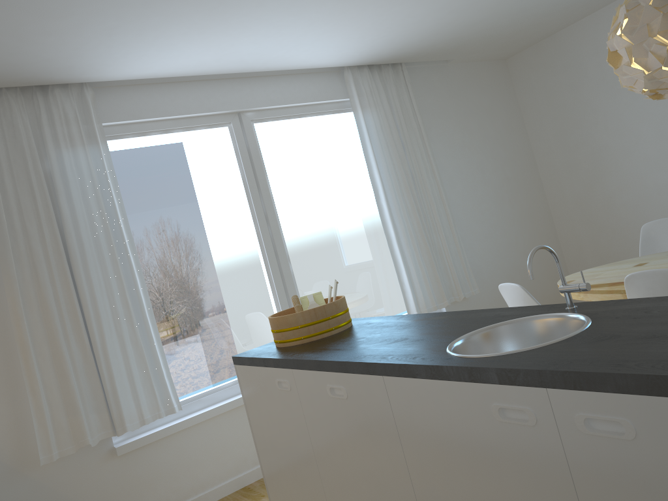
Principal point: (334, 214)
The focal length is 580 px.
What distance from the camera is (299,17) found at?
3466 millimetres

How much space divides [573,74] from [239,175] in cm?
327

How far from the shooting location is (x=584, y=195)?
547cm

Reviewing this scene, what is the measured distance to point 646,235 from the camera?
417cm

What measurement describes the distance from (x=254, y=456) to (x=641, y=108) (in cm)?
414

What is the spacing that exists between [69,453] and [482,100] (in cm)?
447

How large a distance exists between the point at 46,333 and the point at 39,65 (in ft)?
4.84

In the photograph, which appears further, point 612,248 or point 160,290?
point 612,248

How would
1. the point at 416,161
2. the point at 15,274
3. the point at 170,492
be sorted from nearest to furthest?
the point at 15,274
the point at 170,492
the point at 416,161

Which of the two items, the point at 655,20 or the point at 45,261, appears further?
the point at 45,261

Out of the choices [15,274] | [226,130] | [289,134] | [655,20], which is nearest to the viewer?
[655,20]

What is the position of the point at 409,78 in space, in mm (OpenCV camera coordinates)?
(664, -1184, 5048)

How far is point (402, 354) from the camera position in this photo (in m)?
1.78

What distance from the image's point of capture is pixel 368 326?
2518 millimetres

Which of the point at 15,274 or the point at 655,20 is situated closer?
the point at 655,20

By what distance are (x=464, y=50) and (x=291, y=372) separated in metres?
3.80

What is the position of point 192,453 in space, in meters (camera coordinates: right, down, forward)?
(-0.87, 1.48, 3.56)

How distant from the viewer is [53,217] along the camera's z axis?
3332mm

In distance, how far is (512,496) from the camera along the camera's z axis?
1.40 metres

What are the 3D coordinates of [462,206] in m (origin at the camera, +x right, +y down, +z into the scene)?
(1.16, -0.07, 5.18)

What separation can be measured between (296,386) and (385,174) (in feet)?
8.85

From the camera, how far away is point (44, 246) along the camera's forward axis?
3290 millimetres

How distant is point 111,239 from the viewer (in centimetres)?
346
